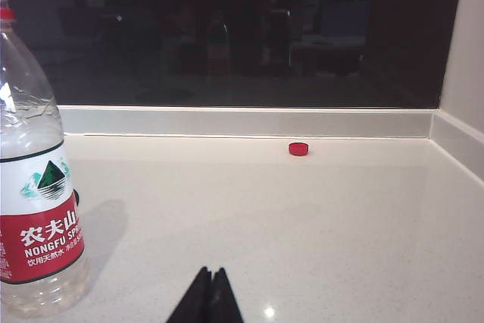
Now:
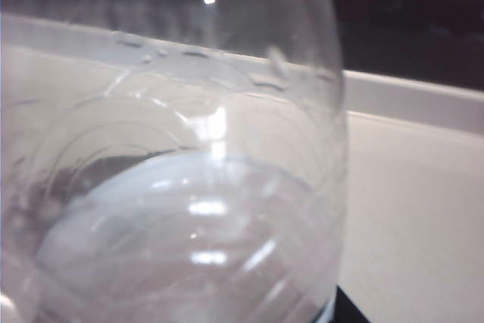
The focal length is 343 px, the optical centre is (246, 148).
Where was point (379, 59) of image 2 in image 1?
[204, 91]
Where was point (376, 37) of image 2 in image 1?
[198, 77]
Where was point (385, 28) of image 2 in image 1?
[202, 70]
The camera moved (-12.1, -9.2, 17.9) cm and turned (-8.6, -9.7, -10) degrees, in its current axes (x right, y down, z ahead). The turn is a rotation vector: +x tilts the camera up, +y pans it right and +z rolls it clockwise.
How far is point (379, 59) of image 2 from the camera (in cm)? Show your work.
Same point in image 1: (204, 91)
Lens distortion: small
With the camera's turn undone = (204, 91) rotated by (8.6, 9.7, 10) degrees = (277, 35)
Shift in x = 277 - 379 = -102 px
Pixels from centre = 277 - 246 = 31 px
Depth = (focal length × move right - pixels from centre × move ahead) / shift = (343 × (-12.1) - 31 × 17.9) / (-102) = (-4150.3 - 554.9) / (-102) = -4705.2 / (-102) = 46.1 cm
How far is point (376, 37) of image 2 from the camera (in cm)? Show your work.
Same point in image 1: (198, 77)
Lens distortion: small
With the camera's turn undone = (198, 77) rotated by (8.6, 9.7, 10) degrees = (274, 19)
Shift in x = 274 - 376 = -102 px
Pixels from centre = 274 - 246 = 28 px
Depth = (focal length × move right - pixels from centre × move ahead) / shift = (343 × (-12.1) - 28 × 17.9) / (-102) = (-4150.3 - 501.2) / (-102) = -4651.5 / (-102) = 45.6 cm
